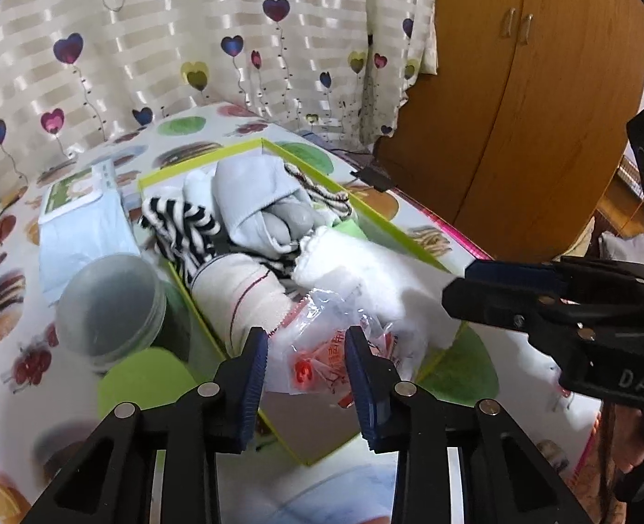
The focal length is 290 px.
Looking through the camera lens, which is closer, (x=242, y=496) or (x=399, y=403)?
(x=399, y=403)

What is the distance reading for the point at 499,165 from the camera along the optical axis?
72.0 cm

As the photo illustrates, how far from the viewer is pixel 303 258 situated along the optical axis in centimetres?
15.5

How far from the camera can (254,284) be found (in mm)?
146

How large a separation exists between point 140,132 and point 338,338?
20.02 inches

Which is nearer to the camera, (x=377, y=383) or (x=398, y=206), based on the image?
(x=377, y=383)

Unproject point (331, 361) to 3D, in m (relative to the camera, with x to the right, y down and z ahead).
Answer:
(0.005, 0.043, 0.117)

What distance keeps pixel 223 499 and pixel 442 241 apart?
0.900 ft

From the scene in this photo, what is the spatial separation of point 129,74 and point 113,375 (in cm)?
54.8

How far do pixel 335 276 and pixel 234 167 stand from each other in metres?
0.102

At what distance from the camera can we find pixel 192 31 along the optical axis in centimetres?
37.9

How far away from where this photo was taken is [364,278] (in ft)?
0.495

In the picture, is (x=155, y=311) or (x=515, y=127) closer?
(x=155, y=311)

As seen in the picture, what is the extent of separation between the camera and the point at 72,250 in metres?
0.149

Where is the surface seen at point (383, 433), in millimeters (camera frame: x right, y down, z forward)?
(18, 47, 67)

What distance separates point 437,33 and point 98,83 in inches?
36.22

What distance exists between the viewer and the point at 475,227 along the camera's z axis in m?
0.897

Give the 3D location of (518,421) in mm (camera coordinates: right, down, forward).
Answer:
(144, 114, 146)

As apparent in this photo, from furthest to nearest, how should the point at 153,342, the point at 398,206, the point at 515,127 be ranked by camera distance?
1. the point at 515,127
2. the point at 398,206
3. the point at 153,342

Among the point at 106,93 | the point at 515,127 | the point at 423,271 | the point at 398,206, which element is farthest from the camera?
the point at 515,127

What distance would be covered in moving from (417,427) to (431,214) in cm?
26.7

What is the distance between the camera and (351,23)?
1.895 ft

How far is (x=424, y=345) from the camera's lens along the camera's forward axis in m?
0.142
